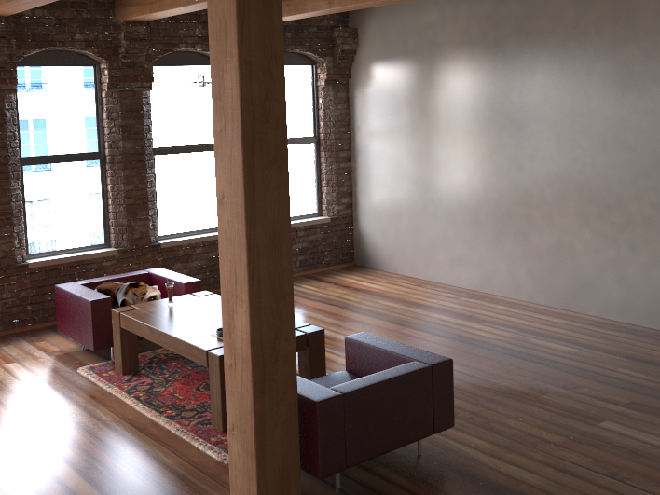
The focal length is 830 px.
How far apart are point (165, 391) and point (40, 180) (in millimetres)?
3197

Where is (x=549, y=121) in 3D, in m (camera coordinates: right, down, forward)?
(2.24, -1.28, 8.31)

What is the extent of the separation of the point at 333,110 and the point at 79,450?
6136 mm

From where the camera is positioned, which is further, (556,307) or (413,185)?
(413,185)

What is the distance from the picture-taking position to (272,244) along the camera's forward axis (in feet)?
14.5

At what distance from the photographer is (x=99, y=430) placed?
5904mm

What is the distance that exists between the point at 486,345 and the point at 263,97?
13.1 ft

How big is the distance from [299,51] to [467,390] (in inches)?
211

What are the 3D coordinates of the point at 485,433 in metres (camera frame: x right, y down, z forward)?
(1.03, 1.23, 5.59)

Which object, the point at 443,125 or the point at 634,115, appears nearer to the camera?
the point at 634,115

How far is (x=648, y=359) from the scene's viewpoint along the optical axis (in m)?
6.93

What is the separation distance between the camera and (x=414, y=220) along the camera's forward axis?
1010cm

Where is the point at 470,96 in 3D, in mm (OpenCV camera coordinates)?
(1567, -1682, 9089)

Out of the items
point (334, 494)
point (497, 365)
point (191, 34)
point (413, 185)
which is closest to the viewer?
point (334, 494)

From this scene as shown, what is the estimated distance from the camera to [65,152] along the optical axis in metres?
8.71

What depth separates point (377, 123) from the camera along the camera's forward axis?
409 inches

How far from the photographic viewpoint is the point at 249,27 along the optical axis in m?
4.17

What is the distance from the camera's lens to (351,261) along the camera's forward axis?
11104 mm

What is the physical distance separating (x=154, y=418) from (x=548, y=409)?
2802 mm

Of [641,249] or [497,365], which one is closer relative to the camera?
[497,365]

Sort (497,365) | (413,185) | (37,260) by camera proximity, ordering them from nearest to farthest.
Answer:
1. (497,365)
2. (37,260)
3. (413,185)

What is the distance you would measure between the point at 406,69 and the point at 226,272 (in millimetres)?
5948

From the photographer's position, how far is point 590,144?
26.2ft
